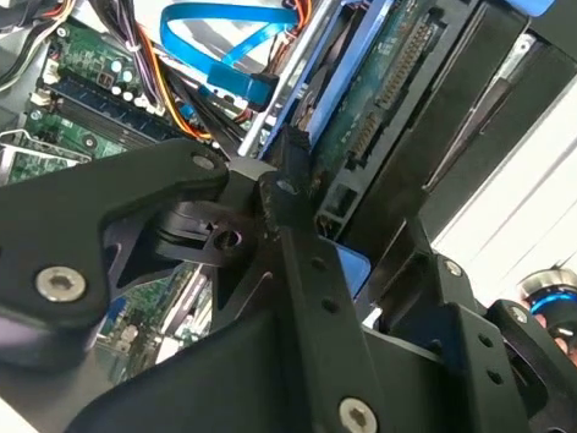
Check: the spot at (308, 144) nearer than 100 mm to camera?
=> no
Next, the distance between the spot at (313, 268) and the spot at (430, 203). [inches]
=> 6.1 in
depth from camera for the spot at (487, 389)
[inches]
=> 3.1 in
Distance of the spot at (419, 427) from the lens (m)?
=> 0.074 m
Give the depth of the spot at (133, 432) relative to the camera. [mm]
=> 57 mm
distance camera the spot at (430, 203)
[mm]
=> 229 mm
